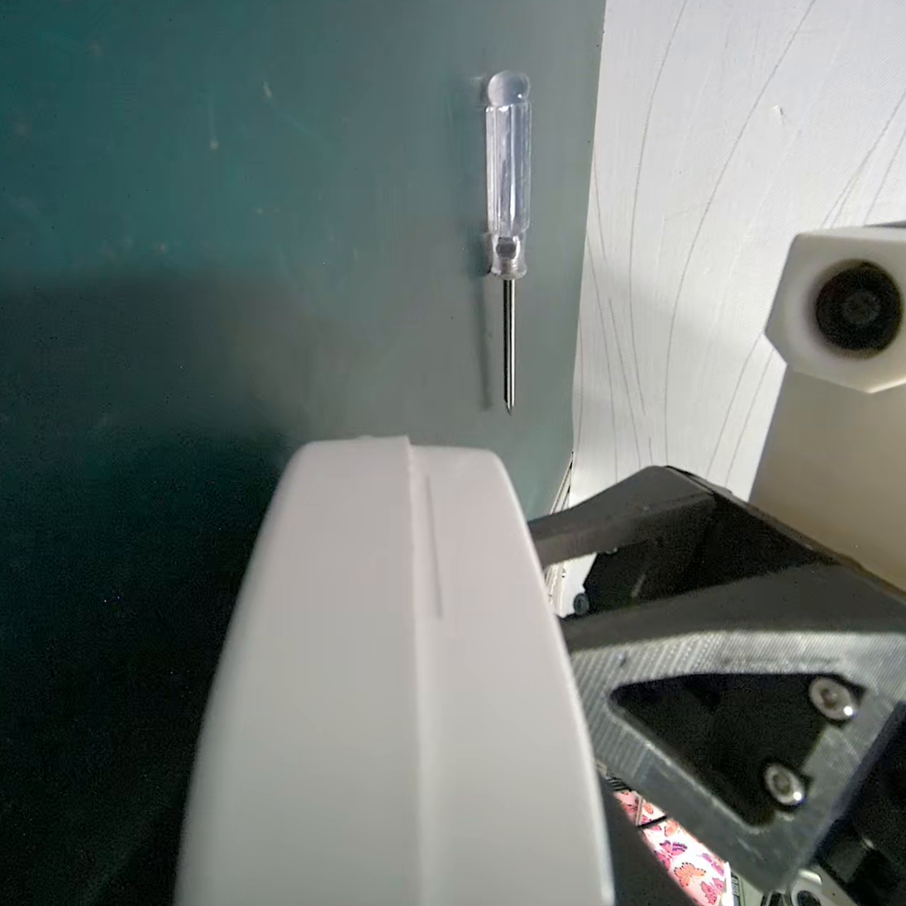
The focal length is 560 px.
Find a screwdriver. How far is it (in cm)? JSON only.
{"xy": [510, 86], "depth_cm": 20.2}
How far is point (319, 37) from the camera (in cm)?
10.9
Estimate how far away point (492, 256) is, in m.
0.236
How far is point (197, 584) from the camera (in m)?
0.098
